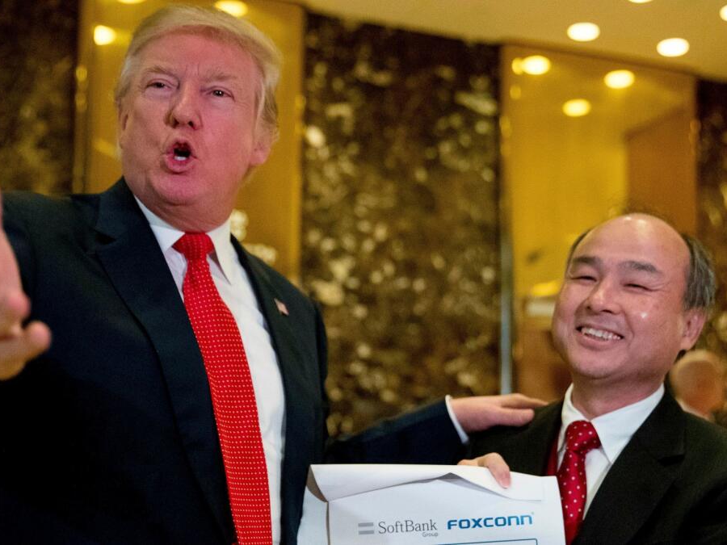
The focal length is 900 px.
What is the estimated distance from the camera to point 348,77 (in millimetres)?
4320

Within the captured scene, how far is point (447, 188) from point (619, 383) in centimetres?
270

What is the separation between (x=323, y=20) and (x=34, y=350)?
3634mm

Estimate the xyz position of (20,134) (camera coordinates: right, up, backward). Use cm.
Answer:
(-142, 57, -368)

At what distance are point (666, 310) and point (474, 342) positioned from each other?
2581mm

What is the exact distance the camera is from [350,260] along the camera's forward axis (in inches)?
165

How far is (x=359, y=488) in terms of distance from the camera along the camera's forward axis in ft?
4.86

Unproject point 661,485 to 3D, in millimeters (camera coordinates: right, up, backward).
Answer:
(539, -386, -1635)

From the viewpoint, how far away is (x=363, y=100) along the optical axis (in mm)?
4329

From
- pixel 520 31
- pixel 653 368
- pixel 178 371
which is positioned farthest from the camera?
pixel 520 31

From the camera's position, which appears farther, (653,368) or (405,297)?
(405,297)

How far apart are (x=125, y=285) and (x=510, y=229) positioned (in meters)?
3.20

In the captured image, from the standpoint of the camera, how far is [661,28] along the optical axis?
14.2 feet

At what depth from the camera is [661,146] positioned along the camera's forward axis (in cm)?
474

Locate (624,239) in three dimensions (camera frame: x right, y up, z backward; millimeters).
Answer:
(539, 68, -1860)

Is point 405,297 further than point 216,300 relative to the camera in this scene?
Yes

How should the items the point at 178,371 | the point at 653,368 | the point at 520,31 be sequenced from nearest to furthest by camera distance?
the point at 178,371 → the point at 653,368 → the point at 520,31

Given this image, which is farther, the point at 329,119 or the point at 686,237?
the point at 329,119

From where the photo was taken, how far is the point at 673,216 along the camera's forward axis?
4710 mm

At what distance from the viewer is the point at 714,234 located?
497 cm

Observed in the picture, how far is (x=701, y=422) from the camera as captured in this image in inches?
70.3

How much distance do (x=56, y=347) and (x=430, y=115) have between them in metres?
3.33

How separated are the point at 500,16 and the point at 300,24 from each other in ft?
3.12
